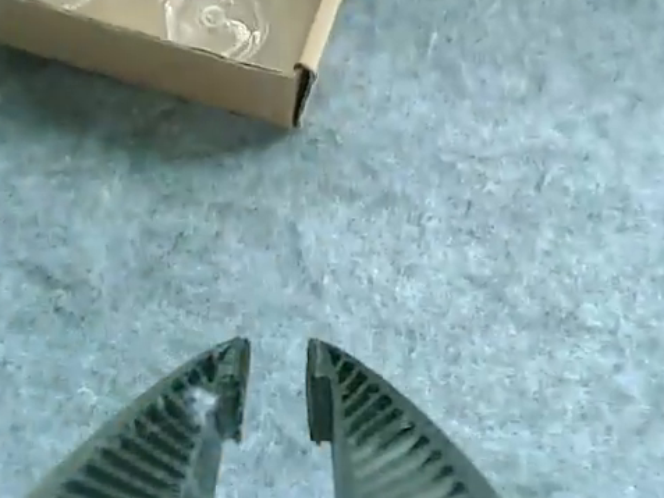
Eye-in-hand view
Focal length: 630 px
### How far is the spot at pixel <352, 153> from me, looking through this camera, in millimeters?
Around 221 millimeters

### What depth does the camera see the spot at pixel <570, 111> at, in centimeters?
Around 23.5 centimeters

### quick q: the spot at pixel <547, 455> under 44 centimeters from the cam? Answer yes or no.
Yes

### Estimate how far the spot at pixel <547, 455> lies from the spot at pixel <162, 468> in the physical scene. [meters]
Around 0.150 meters

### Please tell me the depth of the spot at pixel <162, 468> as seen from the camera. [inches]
Around 3.3 inches

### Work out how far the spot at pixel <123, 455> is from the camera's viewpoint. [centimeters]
Around 8.3 centimeters

